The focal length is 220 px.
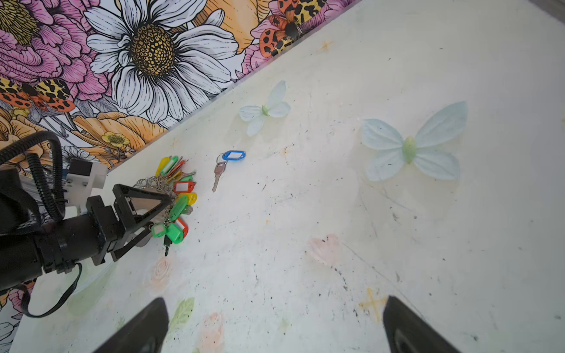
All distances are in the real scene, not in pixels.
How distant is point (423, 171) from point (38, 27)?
633 millimetres

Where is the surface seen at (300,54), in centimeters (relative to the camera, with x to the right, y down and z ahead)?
(3.1, -21.0, 41.5)

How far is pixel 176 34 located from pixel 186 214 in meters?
0.322

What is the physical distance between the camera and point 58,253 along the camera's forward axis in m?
0.252

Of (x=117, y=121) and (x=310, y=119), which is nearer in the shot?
(x=310, y=119)

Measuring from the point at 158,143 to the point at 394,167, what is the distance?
534mm

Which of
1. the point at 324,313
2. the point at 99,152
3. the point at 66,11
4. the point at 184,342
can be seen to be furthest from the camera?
the point at 99,152

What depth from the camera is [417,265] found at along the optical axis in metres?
0.201

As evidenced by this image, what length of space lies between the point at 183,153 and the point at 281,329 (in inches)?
15.02

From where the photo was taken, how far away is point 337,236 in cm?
24.5

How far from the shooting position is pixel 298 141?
33.1 cm

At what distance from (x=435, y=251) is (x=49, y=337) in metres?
0.724

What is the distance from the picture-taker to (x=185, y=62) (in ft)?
1.527

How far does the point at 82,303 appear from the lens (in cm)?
42.5

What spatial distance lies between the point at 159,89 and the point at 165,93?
0.047 feet

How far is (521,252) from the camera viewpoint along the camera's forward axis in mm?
176

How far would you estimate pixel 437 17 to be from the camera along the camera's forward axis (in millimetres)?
304

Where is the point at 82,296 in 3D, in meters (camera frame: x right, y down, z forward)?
(-0.422, 0.237, 0.435)

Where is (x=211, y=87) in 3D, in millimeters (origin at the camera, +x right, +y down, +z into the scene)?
(-171, -198, 522)

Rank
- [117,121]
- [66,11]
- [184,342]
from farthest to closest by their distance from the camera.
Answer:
[117,121] → [66,11] → [184,342]

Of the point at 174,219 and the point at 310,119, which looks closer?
the point at 310,119

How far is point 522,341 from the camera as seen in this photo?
0.156m

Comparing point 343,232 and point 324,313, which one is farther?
point 343,232
